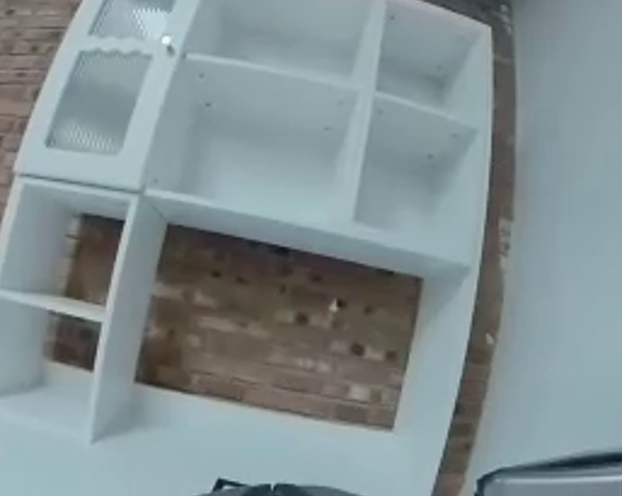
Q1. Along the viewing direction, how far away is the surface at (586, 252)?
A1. 851mm.

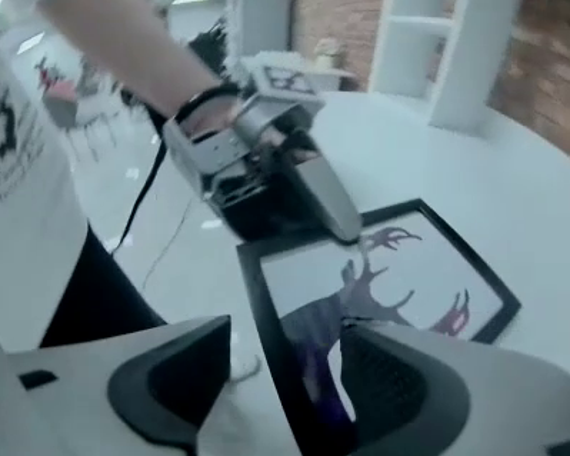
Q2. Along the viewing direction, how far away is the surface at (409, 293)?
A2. 151mm.

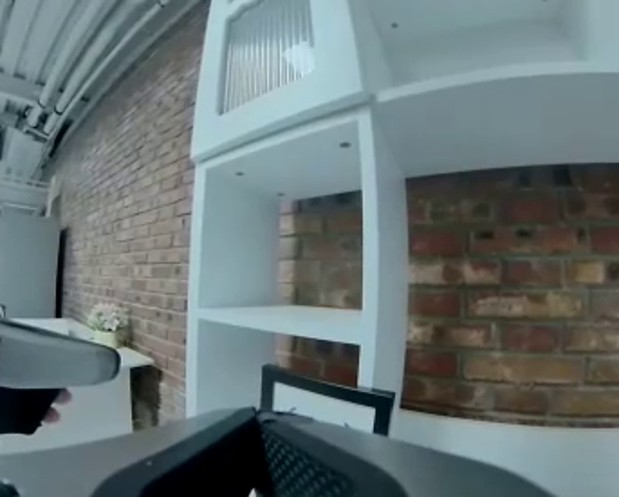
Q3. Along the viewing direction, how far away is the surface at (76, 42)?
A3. 1105mm.

